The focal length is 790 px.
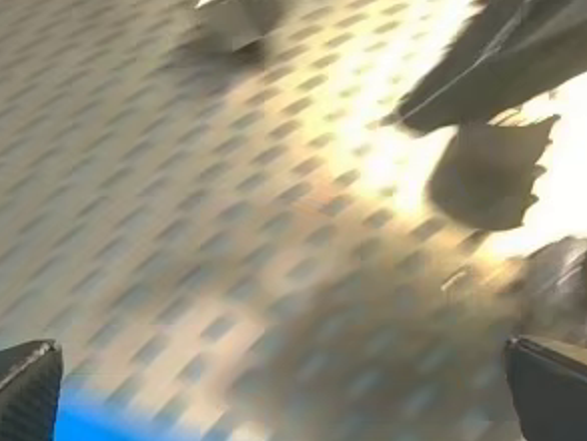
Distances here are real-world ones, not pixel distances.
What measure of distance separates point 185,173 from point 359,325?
90mm

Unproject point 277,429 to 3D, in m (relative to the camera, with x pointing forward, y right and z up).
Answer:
(0.208, -0.004, -0.056)

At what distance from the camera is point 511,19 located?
0.143m

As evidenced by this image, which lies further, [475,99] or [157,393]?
[157,393]

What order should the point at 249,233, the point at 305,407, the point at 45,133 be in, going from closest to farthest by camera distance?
the point at 305,407 → the point at 249,233 → the point at 45,133

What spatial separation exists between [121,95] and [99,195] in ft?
0.195

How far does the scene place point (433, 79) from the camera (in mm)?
146

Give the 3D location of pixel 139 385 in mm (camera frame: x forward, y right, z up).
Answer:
(218, -44, -47)

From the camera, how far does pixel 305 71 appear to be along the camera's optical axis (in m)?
0.326

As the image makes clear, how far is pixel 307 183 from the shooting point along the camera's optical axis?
0.911ft

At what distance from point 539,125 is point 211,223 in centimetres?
11.1

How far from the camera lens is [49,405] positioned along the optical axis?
0.092 meters

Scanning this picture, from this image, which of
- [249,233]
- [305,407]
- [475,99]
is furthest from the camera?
[249,233]

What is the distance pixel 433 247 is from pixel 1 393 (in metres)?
0.192

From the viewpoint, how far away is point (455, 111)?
14.5 cm

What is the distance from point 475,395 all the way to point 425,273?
0.149 feet

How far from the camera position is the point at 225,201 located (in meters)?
0.272

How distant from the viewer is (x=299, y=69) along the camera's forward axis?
32.7 centimetres

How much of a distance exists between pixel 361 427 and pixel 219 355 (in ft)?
0.151

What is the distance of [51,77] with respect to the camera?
328 mm

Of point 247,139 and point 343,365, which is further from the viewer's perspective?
point 247,139

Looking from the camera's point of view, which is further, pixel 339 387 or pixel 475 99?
pixel 339 387

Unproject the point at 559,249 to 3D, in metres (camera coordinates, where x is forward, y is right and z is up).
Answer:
(0.245, 0.079, -0.009)
